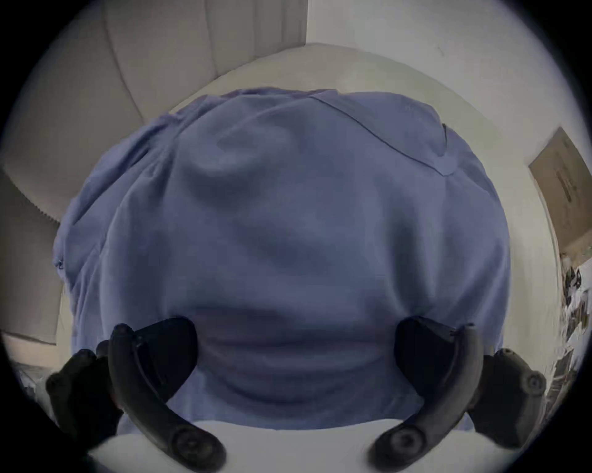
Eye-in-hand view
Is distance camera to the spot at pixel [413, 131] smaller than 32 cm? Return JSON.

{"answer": true}

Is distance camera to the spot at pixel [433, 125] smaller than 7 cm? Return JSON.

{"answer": false}

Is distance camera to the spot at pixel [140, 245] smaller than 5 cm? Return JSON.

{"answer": false}

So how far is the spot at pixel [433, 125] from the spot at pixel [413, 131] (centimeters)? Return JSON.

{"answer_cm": 3.9}

